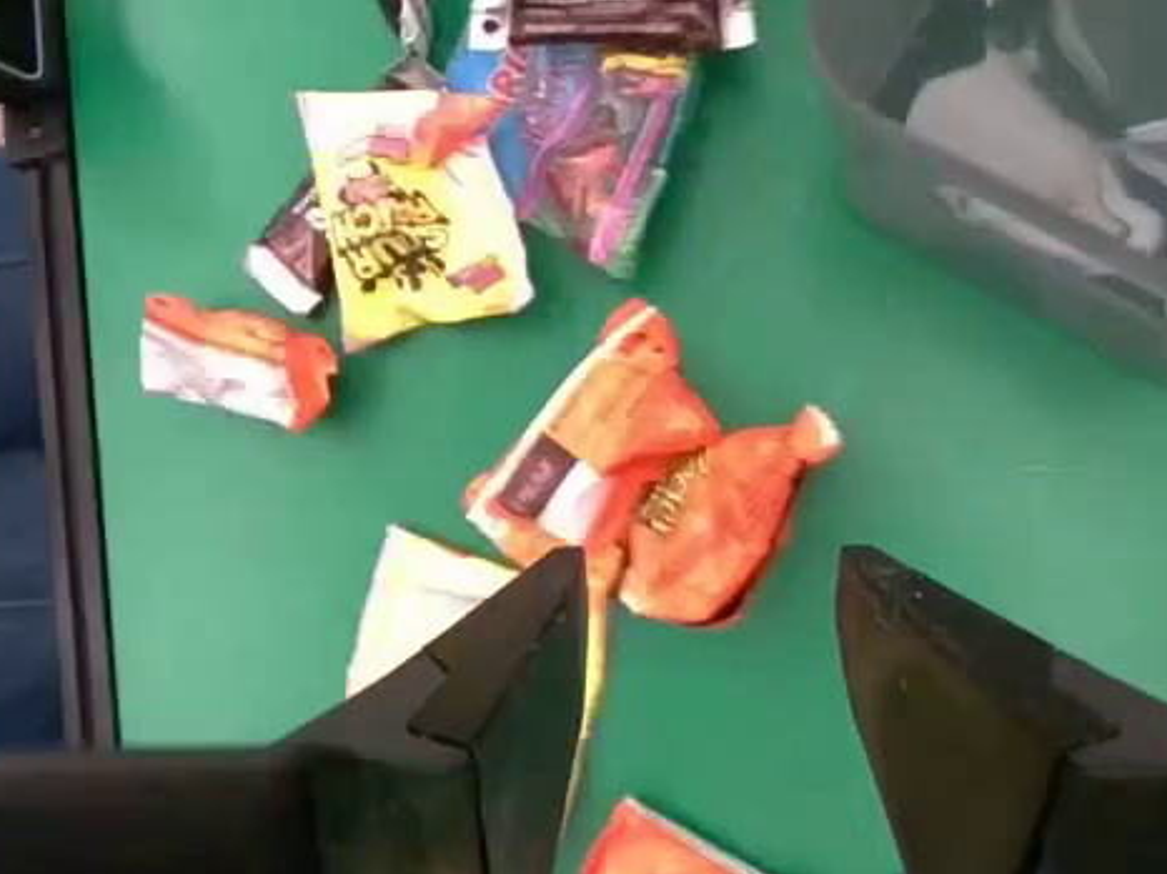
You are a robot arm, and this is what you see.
Q1. The grey bin at pixel [1160, 156] would fall on which page of a book spread, right or left, if the image is printed mirrored?
A1. Left

Q2. Which way should the wrist camera pan, right or left, to bring the dark brown packet at pixel [286, 256] to the middle of the image?
A2. Left

